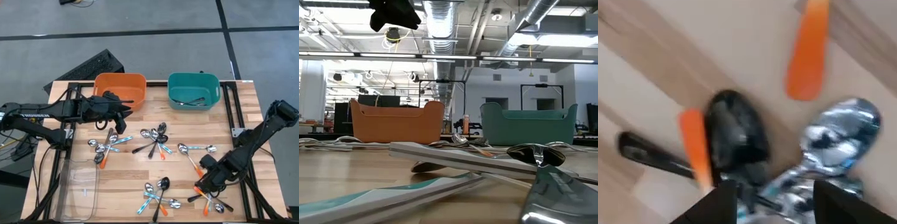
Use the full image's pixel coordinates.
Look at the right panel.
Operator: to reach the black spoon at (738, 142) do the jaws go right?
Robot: No.
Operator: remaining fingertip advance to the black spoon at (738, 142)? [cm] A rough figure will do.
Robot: 7 cm.
